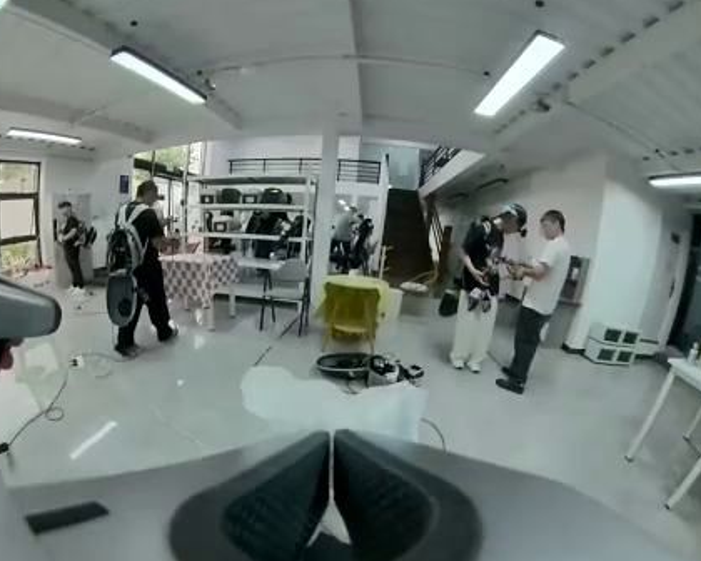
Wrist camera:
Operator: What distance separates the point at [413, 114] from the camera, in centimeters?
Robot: 321.4
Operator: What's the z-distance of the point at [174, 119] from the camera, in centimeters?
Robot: 321.2
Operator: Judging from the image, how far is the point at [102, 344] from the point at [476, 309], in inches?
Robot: 141.1
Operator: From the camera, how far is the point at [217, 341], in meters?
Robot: 2.260
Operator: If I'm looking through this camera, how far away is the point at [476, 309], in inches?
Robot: 85.7
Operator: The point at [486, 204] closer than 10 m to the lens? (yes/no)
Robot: Yes.
